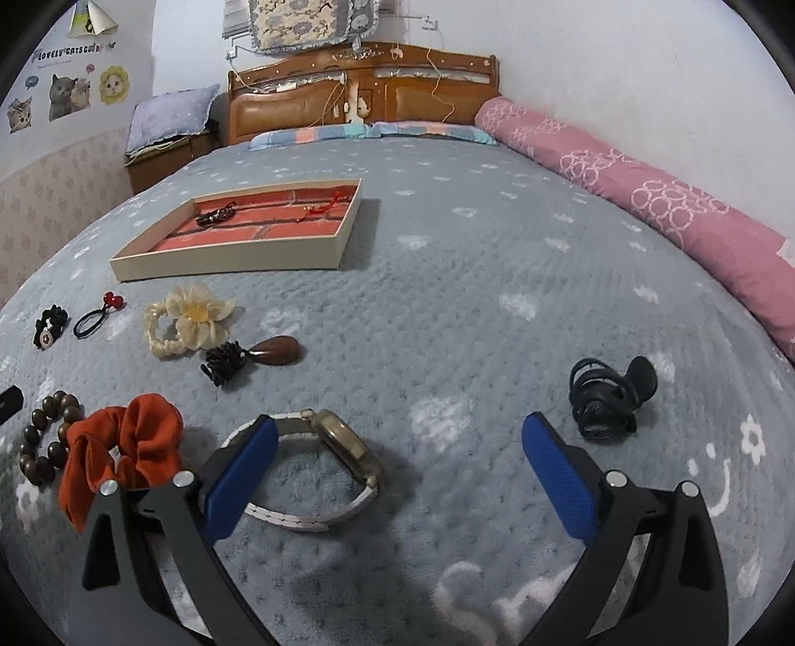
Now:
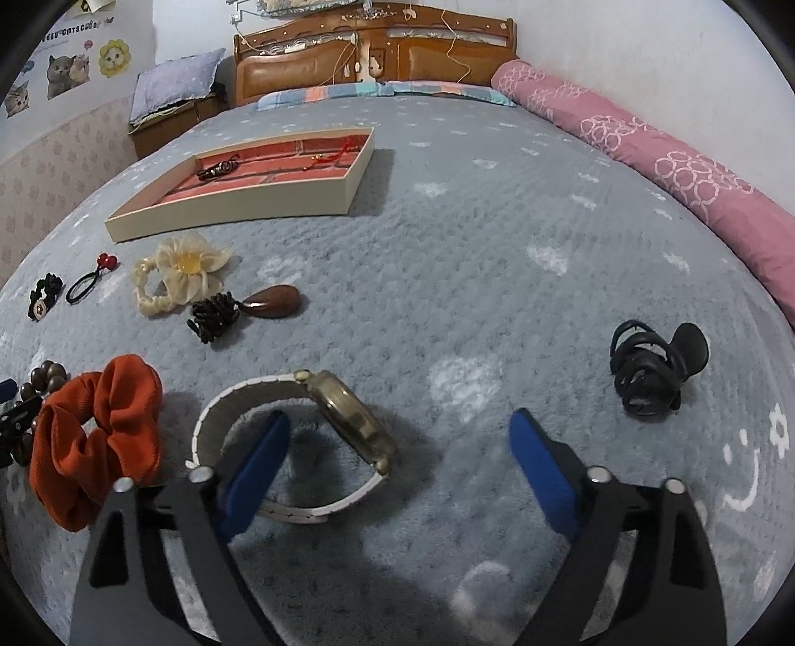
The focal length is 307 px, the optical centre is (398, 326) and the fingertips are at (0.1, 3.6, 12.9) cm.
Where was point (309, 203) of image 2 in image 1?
[303, 258]
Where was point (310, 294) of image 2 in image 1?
[307, 344]
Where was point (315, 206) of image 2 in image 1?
[309, 261]
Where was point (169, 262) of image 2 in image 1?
[179, 309]
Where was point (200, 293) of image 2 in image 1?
[209, 340]
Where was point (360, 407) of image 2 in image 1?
[354, 437]
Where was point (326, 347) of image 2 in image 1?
[323, 390]
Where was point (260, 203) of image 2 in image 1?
[258, 257]
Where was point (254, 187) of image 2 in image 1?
[252, 242]
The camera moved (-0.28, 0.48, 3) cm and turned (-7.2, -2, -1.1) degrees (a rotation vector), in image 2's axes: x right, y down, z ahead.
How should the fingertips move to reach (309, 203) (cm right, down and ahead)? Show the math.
Match in image 1: (303, 258)
Lens distortion: too large to triangulate
Estimated depth ≈ 24.4 cm
Right of the camera ≈ -7.7 cm
Down from the camera ≈ -10.7 cm
From the fingertips = (right, down, depth) − fingertips = (-7.7, -10.7, 24.4) − (0.1, 3.6, 12.9) = (-7.8, -14.3, 11.5) cm
Between the fingers? no
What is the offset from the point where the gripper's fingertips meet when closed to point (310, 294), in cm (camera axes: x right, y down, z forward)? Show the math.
Match in image 1: (307, 344)
Lens distortion: too large to triangulate
Estimated depth ≈ 18.6 cm
Right of the camera ≈ -5.5 cm
Down from the camera ≈ -2.0 cm
From the fingertips = (right, down, depth) − fingertips = (-5.5, -2.0, 18.6) − (0.1, 3.6, 12.9) = (-5.6, -5.6, 5.7) cm
Between the fingers? no
